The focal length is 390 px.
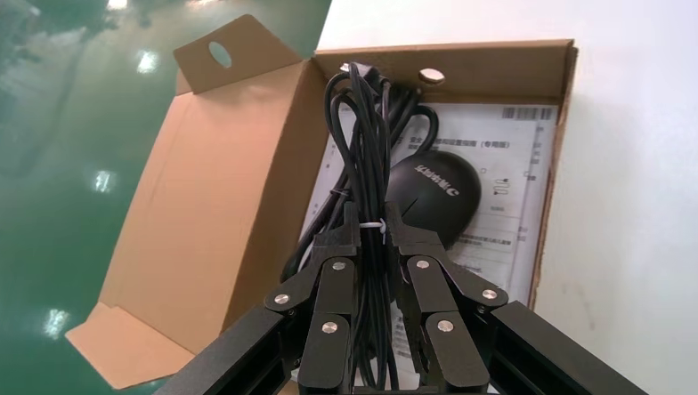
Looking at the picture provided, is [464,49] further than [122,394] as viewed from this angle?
No

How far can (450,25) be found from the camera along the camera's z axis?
31.8cm

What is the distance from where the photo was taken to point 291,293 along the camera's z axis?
4.37 inches

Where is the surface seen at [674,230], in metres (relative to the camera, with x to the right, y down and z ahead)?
(0.177, 0.018, 0.209)

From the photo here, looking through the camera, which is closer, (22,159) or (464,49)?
(464,49)

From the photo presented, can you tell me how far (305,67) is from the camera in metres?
0.295

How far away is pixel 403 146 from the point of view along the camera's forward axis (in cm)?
29.2

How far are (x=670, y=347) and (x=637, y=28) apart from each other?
0.197 metres

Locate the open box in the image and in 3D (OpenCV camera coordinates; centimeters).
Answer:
(233, 194), at (-8.4, -0.2, 28.2)

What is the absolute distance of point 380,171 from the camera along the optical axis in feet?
0.534

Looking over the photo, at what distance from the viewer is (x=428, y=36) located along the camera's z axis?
0.324 meters

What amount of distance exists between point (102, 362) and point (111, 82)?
463 millimetres

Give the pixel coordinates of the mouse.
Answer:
(434, 189)

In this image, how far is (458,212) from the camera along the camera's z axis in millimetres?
236

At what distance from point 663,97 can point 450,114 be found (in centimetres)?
12.6

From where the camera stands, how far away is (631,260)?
213 mm

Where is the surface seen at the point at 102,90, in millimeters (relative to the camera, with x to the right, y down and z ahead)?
(-359, -156, 562)

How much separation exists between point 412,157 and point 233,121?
6.18 inches

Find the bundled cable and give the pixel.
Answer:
[366,122]
